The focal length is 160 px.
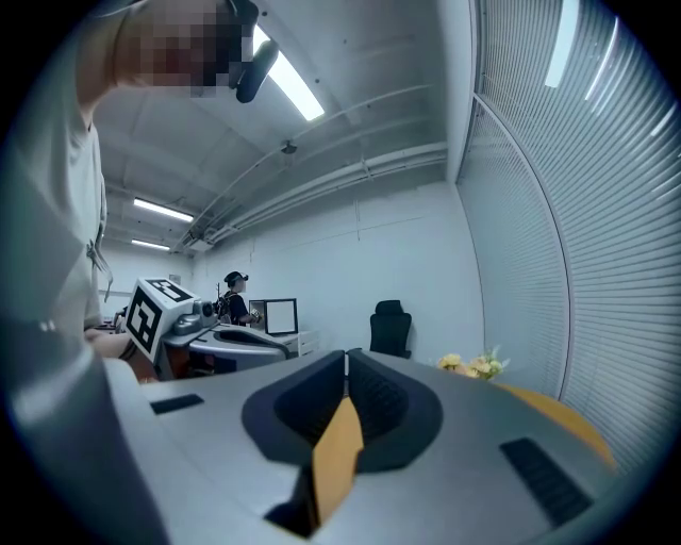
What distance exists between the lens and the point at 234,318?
67.37 inches

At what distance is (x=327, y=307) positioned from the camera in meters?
2.304

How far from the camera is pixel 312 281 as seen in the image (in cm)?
246.0

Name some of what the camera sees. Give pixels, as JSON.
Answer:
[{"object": "person", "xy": [235, 294]}]

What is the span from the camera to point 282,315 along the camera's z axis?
6.278ft

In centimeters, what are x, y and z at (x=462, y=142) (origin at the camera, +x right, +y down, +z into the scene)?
(102.7, -111.8, 99.3)

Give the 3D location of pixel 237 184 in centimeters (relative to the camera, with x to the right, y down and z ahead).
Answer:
(-222.1, -176.3, 274.1)

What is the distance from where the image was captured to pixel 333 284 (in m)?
2.305

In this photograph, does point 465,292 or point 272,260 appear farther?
point 272,260

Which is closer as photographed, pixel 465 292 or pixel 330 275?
pixel 465 292

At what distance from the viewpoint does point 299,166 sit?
2417mm

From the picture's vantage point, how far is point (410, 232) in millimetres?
1965

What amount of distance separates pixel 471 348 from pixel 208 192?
5.408 metres

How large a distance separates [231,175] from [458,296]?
14.135ft

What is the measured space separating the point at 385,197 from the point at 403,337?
1.883 metres

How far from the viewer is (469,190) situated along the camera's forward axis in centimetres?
123.3

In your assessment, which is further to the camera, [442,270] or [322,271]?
[322,271]

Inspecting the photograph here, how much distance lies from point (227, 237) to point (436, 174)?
4924 mm
